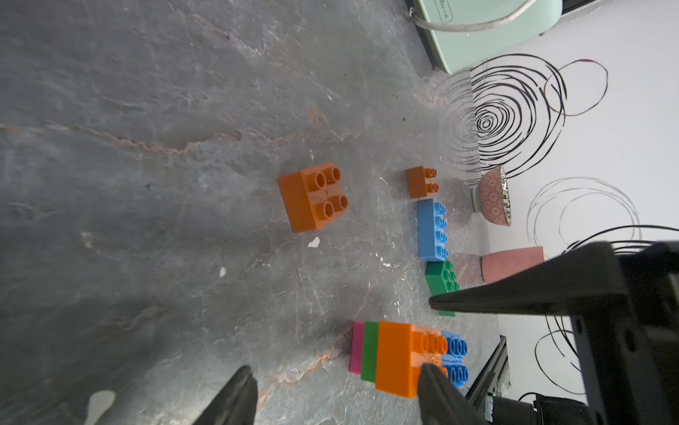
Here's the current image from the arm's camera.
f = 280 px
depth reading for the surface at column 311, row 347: 7 in.
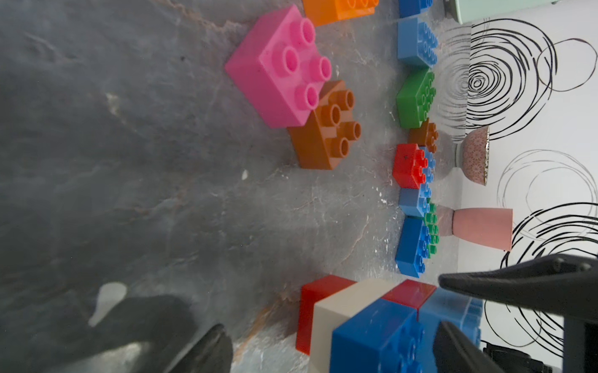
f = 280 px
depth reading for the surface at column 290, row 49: 4 in.
